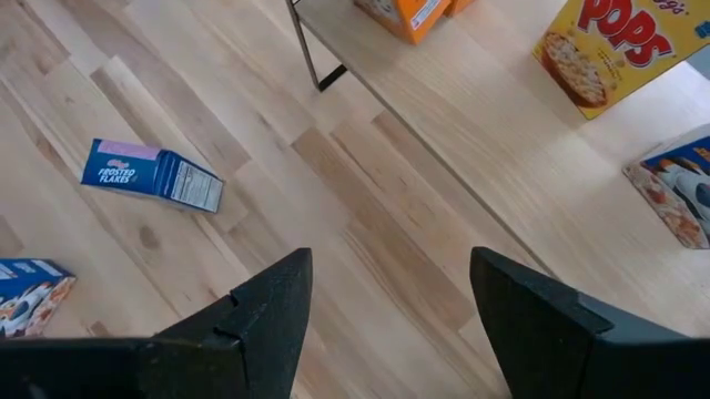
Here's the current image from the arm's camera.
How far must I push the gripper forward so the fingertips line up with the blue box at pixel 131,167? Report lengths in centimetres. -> About 20.0 cm along the axis.
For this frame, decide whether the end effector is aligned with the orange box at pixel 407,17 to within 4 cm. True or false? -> false
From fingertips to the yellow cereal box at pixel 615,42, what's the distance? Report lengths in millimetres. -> 212 mm, roughly.
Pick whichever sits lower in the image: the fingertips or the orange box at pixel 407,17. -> In the image, the fingertips appear lower than the orange box at pixel 407,17.
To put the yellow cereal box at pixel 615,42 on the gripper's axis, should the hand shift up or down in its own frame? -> It's up.
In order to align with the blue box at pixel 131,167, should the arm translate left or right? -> Left, as far as I can tell.
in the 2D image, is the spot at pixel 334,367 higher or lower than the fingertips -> The spot at pixel 334,367 is lower in the 2D image.
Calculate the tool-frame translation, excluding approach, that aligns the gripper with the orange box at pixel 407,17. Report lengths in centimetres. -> You'd move 2.1 cm to the right and 8.7 cm up.
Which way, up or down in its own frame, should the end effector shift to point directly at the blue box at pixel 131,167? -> To aim directly at the blue box at pixel 131,167, the end effector must shift, in its own frame, down.
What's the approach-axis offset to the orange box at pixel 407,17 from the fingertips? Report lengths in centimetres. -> Estimated 18.1 cm.
